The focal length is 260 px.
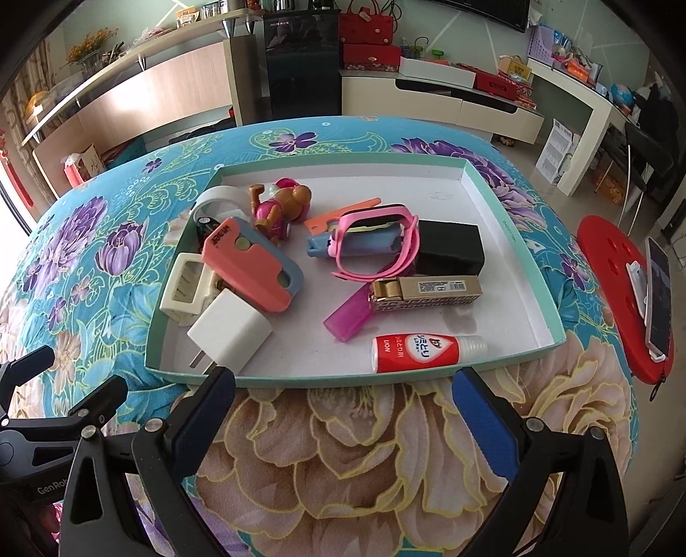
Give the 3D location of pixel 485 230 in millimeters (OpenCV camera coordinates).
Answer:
(144, -65, 230)

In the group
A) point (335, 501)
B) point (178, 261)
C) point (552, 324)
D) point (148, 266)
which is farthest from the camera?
point (148, 266)

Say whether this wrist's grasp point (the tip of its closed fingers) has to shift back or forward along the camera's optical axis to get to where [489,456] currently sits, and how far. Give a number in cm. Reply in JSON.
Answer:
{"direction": "back", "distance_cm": 6.2}

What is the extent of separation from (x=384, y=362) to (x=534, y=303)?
0.138 m

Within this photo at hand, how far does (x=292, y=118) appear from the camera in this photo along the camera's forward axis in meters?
1.048

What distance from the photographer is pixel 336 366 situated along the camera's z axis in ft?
0.535

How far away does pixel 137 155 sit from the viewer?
3.795 feet

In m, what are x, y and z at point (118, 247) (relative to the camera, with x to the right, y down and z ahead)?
(-0.275, -0.059, 0.232)

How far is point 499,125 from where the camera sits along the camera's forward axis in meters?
1.116

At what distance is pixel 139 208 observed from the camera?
26.6 cm

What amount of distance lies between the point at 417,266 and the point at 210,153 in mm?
338

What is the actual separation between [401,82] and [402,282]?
1.327 metres

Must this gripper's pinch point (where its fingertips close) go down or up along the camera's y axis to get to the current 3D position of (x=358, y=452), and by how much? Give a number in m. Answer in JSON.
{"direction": "down", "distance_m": 0.056}

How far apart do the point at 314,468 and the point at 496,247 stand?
0.776 ft

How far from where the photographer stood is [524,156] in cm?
128.4

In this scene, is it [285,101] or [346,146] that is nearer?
[346,146]

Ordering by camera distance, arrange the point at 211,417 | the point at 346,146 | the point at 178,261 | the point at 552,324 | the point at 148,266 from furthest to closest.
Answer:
the point at 346,146 → the point at 148,266 → the point at 178,261 → the point at 552,324 → the point at 211,417

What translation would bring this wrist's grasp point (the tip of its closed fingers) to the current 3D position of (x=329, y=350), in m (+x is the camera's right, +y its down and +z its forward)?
(-0.009, 0.000, 0.039)

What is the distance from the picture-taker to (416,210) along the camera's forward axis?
24.2 cm

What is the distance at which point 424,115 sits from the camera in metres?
1.098

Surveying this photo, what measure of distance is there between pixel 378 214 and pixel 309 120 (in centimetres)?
30.7

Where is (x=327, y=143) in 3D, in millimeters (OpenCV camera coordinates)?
(-19, -205, 314)

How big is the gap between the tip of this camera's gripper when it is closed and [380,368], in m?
0.027

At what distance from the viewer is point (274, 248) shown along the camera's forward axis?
17.5 centimetres

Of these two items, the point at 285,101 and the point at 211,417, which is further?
the point at 285,101

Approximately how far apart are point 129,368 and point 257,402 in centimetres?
12.0

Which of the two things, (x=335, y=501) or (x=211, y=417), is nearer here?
(x=211, y=417)
